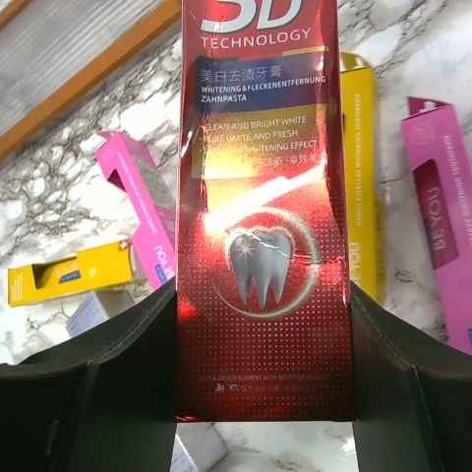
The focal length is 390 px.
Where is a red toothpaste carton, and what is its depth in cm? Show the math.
Pixel: (265, 349)
Opposite edges: (179, 210), (344, 210)
Size in pixels = 344 - 179 = 165 px
True size ~ 5.3 cm
Depth = focal length * true size / size in pixels = 390 * 5.3 / 165 = 12.5 cm
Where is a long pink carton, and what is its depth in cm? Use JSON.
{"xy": [461, 253], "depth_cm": 21.6}
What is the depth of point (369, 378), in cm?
9.1
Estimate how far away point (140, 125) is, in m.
0.379
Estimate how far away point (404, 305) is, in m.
0.260
